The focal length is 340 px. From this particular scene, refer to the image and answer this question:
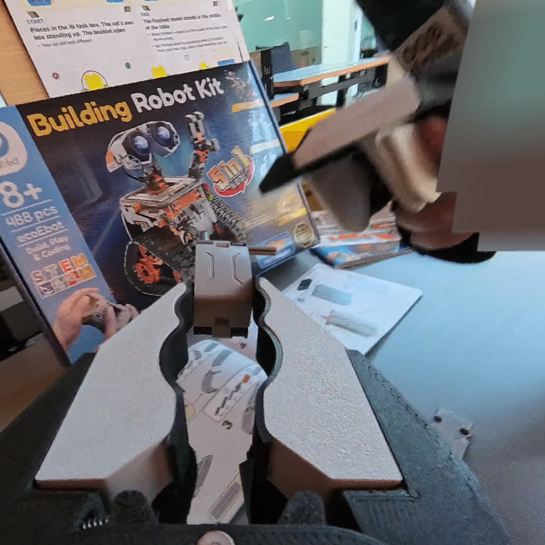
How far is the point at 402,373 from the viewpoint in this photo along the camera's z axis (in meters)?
0.29

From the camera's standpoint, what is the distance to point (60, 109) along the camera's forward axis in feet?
0.98

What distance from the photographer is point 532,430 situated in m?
0.24

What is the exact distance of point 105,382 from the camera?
0.08m

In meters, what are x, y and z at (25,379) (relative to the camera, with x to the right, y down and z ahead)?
(-0.244, 0.107, 0.298)

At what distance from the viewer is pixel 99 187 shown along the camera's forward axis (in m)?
0.31

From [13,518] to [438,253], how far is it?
26.3 centimetres

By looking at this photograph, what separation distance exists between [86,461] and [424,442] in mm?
68

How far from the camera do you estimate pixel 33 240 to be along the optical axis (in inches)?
10.62

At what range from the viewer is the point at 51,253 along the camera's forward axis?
0.903ft

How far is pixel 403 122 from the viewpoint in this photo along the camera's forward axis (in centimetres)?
17.6

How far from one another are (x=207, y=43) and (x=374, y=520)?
0.57 metres

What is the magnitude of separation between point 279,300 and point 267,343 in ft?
0.07

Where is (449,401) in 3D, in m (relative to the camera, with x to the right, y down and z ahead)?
(0.129, 0.098, 0.264)

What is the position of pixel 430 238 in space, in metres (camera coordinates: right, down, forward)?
(0.097, -0.019, 0.238)

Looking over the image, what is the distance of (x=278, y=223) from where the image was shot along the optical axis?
0.41m
